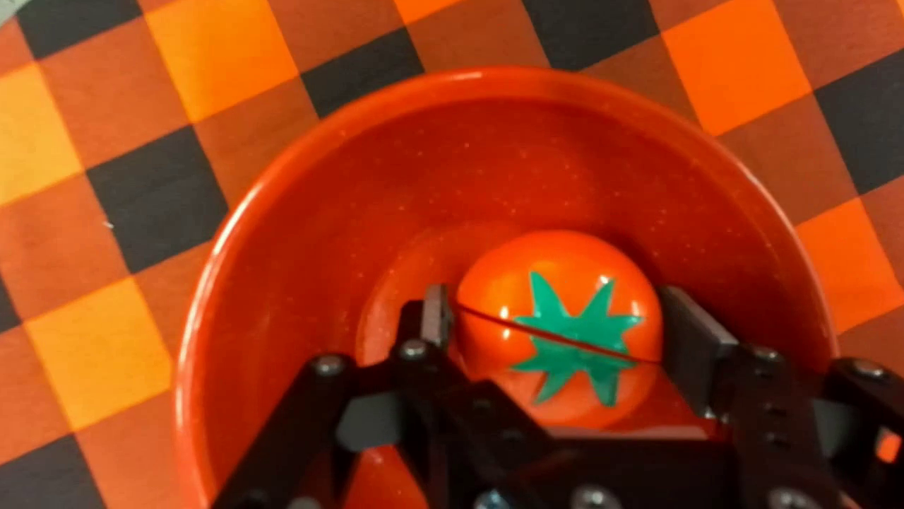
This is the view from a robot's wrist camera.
Prompt: Determine whether the tomato plush toy seen at (x=560, y=317) is narrower than 0.04 m.
Response: no

Prompt: What's the distance to the tomato plush toy seen at (x=560, y=317) from the camera position in metres? Round it.
Response: 0.13 m

Prompt: Let me know the depth of the red bowl seen at (x=478, y=156). Answer in metres. Round it.
Response: 0.15 m

